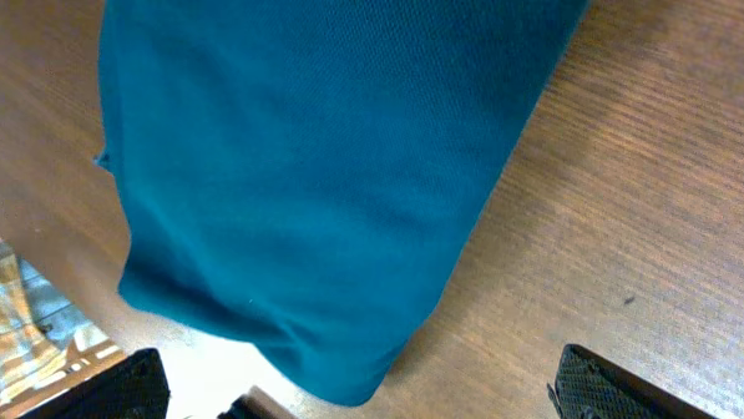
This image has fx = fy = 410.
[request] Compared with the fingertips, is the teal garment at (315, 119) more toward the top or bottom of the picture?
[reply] The teal garment at (315, 119) is nearer the top of the picture than the fingertips.
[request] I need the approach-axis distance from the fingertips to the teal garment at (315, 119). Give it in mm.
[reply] 66 millimeters.
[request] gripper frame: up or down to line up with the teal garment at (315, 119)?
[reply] Go up.
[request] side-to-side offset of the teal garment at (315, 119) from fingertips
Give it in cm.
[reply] It's 1.6 centimeters to the left.
